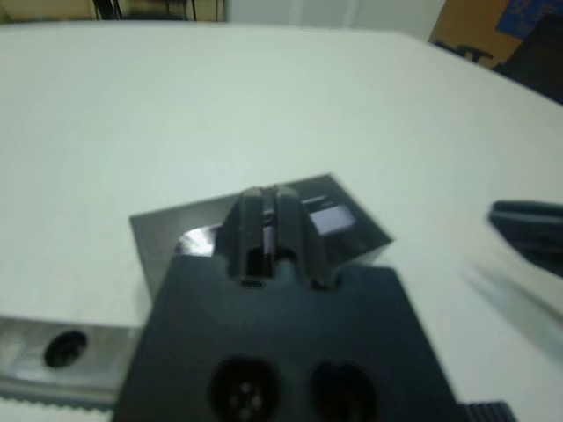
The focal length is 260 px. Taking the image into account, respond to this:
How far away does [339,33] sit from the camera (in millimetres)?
612

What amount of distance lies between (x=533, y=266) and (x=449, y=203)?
0.067 metres

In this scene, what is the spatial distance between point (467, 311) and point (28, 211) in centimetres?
25.4

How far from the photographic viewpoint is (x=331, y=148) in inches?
9.57

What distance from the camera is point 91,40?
36.4 centimetres

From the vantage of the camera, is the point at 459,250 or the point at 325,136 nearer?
the point at 459,250

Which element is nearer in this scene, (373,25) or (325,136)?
(325,136)

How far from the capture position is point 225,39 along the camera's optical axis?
45.0cm

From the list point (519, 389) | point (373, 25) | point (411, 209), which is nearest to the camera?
point (519, 389)

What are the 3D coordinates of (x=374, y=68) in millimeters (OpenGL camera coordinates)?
(188, 250, -449)

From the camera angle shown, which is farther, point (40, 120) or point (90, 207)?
point (40, 120)

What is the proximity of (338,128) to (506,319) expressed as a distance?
0.206 meters

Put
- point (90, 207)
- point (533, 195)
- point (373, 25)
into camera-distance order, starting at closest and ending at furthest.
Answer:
point (90, 207) < point (533, 195) < point (373, 25)

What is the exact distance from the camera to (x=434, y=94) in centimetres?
39.4

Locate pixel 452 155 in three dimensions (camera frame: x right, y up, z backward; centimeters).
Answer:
(19.2, 5.9, -26.7)

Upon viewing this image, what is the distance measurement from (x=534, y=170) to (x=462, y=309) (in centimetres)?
24.3

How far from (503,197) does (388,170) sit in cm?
10.4

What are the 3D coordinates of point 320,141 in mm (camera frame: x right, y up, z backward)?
(53, 69, -251)

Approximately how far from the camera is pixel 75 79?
0.273m

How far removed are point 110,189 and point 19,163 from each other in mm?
70

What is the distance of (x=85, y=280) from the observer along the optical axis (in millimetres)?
126

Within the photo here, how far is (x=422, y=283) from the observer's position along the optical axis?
0.151m

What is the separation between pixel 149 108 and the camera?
0.249m
